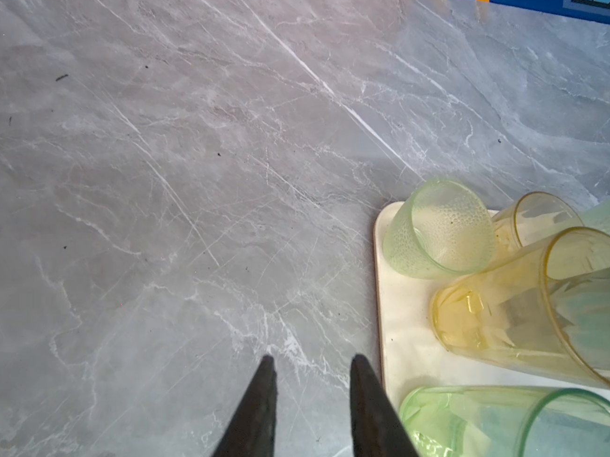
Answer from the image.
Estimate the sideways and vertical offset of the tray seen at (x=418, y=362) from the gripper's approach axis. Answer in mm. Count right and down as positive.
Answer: (+94, +162)
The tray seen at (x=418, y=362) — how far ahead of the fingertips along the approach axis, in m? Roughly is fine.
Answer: 0.13
